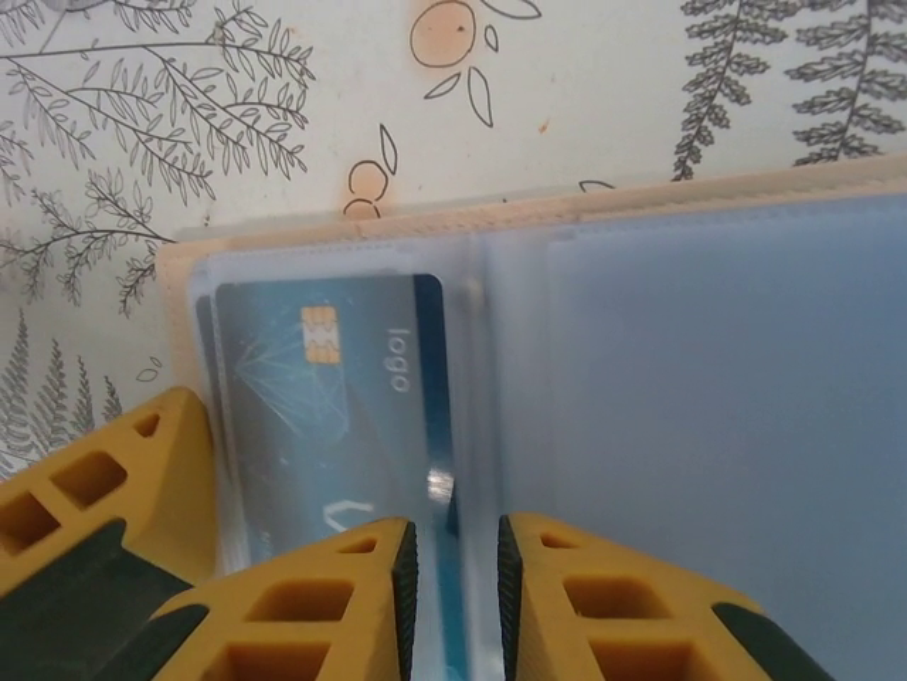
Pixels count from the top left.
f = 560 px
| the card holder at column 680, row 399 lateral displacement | 4 cm to the right |
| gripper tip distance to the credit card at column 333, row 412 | 4 cm |
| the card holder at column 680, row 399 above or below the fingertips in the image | above |
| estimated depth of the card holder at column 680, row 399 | 9 cm |
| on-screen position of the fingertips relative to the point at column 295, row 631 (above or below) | above |
